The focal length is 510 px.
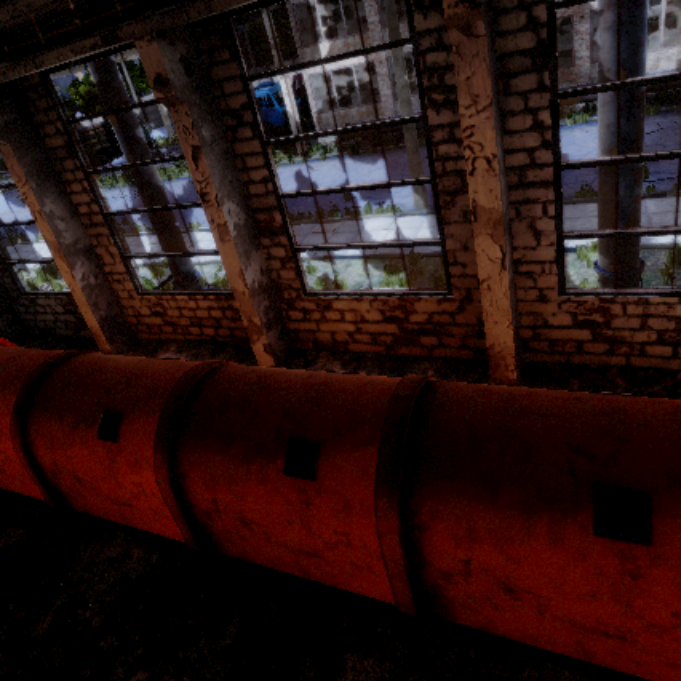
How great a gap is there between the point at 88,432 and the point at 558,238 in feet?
24.1

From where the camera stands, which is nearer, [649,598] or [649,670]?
[649,598]

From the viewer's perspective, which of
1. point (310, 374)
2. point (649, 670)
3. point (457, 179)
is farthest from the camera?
point (457, 179)

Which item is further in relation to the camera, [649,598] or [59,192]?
[59,192]

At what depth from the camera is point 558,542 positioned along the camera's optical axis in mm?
4813

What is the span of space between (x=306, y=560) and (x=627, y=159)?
6.49 metres

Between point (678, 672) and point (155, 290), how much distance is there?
10636mm

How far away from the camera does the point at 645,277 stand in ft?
37.1

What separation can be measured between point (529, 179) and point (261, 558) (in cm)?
627

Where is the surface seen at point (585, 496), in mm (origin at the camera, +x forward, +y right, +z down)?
(4733, 2068, 1286)

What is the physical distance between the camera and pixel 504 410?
5.38 m

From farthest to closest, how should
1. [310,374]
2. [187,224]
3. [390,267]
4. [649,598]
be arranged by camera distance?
[187,224], [390,267], [310,374], [649,598]

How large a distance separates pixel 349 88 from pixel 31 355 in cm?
2868

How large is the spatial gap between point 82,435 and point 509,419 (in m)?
5.69

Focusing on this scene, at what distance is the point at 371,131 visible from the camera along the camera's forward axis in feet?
81.6

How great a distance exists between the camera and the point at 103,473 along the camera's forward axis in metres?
7.29

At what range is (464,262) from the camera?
8.40m

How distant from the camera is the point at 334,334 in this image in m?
10.3

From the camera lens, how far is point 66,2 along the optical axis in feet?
22.7

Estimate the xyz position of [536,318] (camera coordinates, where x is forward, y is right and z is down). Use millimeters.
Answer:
(8565, 3147, -400)

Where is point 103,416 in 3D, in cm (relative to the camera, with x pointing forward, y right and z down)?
(711, -332, 103)

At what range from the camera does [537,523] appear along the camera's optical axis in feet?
15.9
